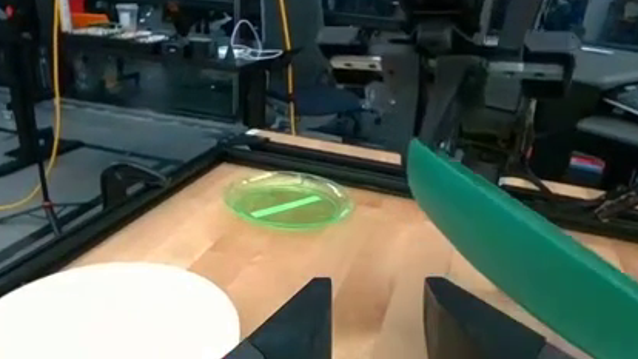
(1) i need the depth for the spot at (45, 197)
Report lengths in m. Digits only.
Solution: 2.39
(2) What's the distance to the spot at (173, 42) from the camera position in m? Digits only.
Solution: 2.13
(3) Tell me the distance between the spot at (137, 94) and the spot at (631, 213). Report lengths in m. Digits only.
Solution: 3.56
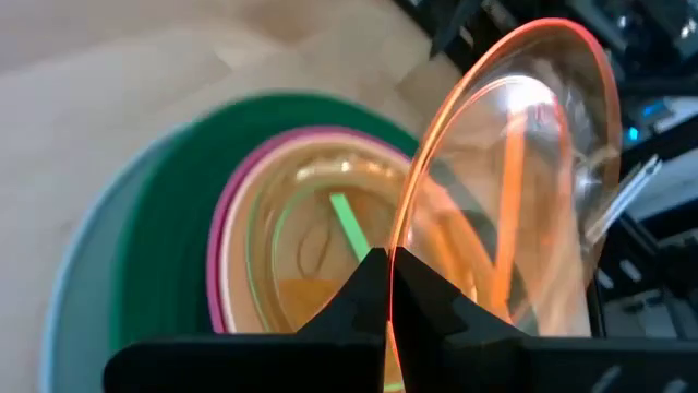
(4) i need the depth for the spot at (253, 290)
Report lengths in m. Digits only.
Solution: 0.15
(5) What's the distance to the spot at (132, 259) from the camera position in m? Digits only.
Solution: 0.13
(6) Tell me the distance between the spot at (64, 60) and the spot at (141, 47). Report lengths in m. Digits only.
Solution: 0.04
